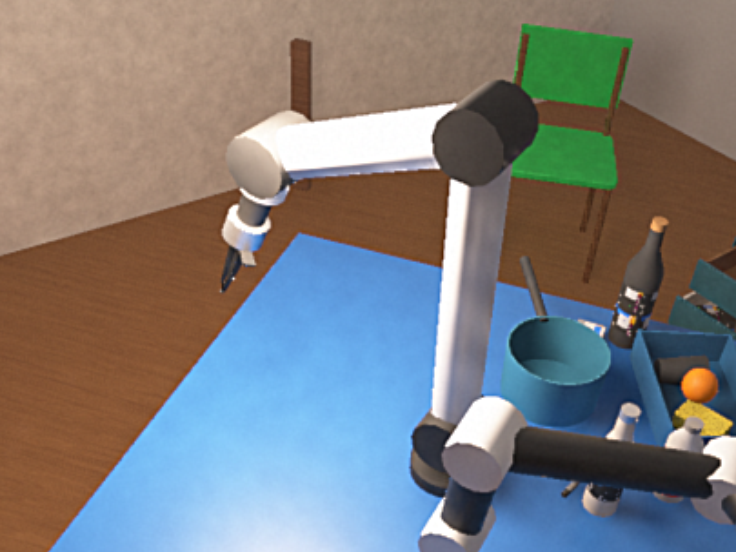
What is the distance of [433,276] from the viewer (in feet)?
6.467

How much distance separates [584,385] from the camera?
5.041 feet

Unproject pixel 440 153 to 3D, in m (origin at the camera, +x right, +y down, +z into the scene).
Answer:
(0.094, -0.156, 1.112)

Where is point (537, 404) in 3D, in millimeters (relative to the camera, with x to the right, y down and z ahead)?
(314, 238, 1574)

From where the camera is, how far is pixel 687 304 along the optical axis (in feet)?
8.366

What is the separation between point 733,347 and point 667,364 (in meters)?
0.158

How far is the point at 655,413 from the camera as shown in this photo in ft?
5.218

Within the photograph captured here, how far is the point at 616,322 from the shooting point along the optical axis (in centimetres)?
177.5

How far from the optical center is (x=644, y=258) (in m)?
1.679

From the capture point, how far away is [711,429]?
1.548 metres

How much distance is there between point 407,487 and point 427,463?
0.068 metres

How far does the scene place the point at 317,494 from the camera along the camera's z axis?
1.451m

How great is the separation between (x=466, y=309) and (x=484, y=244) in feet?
0.374
